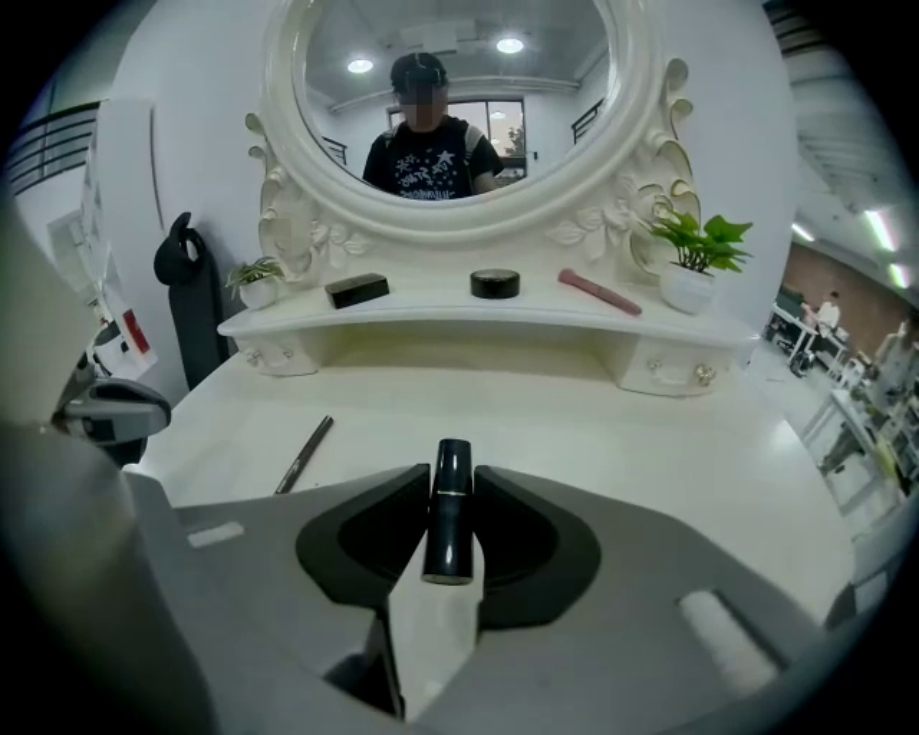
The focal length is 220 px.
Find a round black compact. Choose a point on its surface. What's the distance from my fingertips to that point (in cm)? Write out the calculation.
Where the fingertips would meet: pixel (442, 463), depth ≈ 10.7 cm
Round black compact: pixel (494, 284), depth ≈ 19.1 cm
Forward = object depth − fingertip depth = 19.1 − 10.7 = 8.4 cm
Right of the fingertips ≈ 4.2 cm
Down from the fingertips ≈ -12.4 cm
Total distance = √(forward² + right² + down²) = √(8.4² + 4.2² + (-12.4)²) = 15.6 cm
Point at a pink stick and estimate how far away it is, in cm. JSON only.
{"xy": [599, 295], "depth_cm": 18.5}
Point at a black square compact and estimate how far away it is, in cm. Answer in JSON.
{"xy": [355, 290], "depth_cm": 21.0}
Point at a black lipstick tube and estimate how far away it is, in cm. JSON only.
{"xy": [450, 518], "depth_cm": 8.5}
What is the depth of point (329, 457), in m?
0.17
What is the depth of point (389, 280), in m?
0.29
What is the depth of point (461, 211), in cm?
21.8
